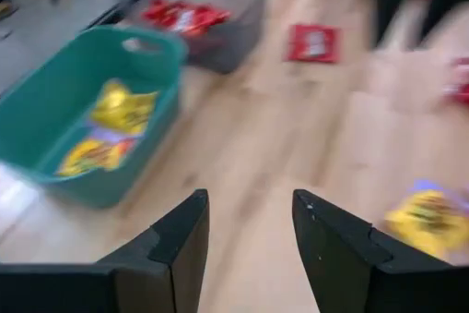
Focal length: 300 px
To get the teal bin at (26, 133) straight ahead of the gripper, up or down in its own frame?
down
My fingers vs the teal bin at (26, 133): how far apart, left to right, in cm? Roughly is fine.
23 cm left
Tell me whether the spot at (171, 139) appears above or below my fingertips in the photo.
above
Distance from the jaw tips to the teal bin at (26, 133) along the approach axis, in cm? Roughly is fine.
21 cm
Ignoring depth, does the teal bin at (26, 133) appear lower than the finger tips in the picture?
no
